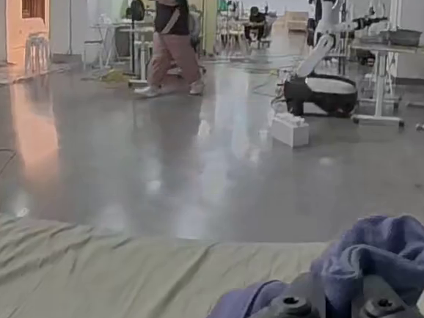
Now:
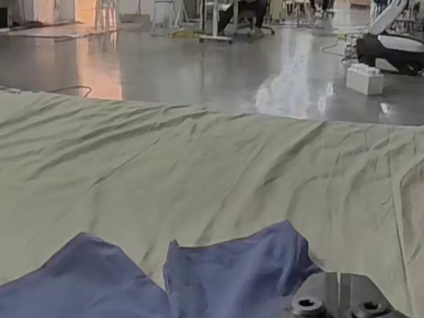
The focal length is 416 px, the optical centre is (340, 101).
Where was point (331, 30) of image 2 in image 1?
[265, 64]
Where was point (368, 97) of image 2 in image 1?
[294, 149]
